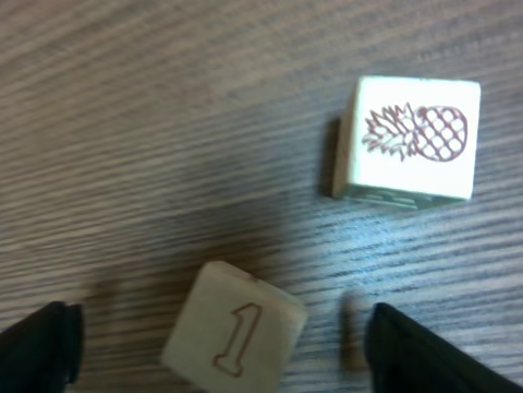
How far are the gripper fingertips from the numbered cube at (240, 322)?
0.009 m.
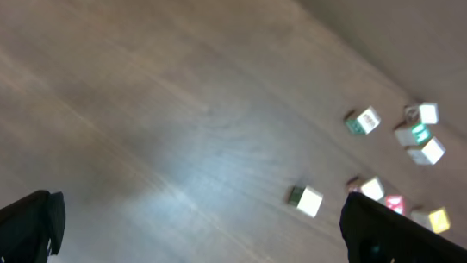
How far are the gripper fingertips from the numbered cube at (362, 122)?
0.437 m.
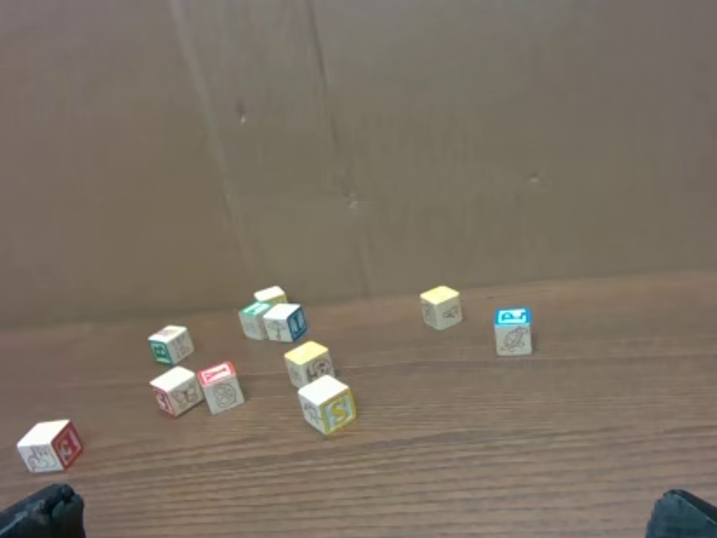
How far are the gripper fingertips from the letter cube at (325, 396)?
0.336 m.
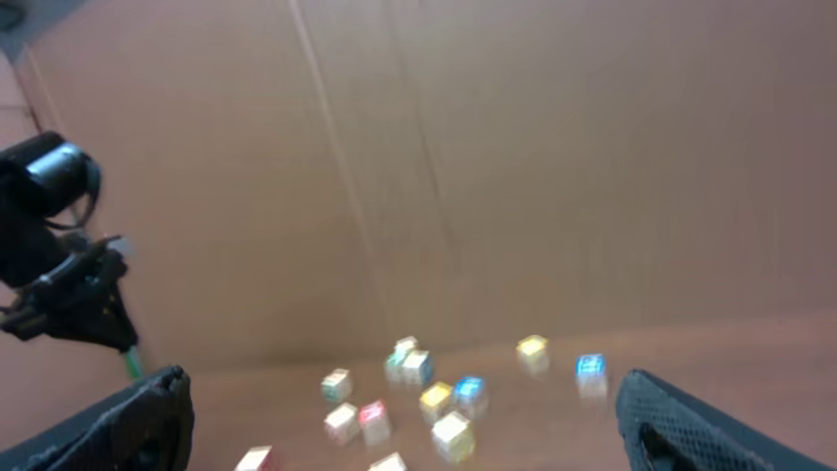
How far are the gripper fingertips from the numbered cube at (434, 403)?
0.426 m.
